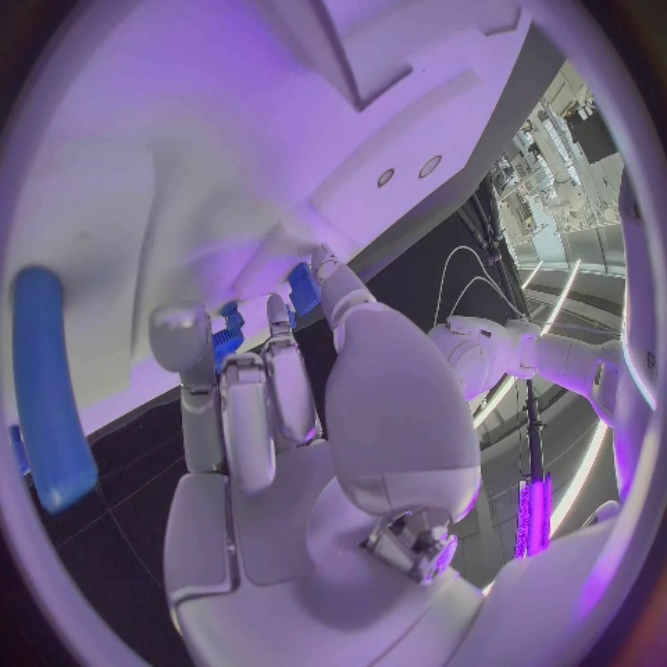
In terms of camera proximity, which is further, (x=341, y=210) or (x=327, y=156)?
(x=341, y=210)

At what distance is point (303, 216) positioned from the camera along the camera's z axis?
9.9 centimetres

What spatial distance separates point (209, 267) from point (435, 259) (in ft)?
2.480

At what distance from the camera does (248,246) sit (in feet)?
0.303

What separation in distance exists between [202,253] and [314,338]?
908mm

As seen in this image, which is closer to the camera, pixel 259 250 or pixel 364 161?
pixel 364 161

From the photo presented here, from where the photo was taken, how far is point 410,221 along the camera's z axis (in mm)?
267

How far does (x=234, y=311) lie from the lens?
131mm

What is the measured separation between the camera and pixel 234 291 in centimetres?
12.0

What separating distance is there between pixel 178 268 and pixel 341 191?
8.7 cm

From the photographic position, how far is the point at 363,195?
10.5 cm

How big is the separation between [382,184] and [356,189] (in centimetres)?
2.5

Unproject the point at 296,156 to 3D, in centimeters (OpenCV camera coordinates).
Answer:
(-1.2, -5.8, 6.3)

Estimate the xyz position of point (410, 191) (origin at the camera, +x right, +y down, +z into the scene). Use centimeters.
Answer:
(7.5, -10.1, 13.9)

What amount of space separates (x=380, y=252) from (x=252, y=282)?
0.284 metres

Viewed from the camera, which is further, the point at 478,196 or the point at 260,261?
the point at 478,196

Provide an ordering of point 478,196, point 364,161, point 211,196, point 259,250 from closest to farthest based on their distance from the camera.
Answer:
1. point 211,196
2. point 364,161
3. point 259,250
4. point 478,196

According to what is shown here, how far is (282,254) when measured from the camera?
0.113 m

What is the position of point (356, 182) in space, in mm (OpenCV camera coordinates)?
(16, -66, 90)

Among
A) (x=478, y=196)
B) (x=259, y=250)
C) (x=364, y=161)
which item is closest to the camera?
(x=364, y=161)

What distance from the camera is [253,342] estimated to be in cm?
29.3

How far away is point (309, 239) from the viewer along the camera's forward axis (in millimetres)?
121
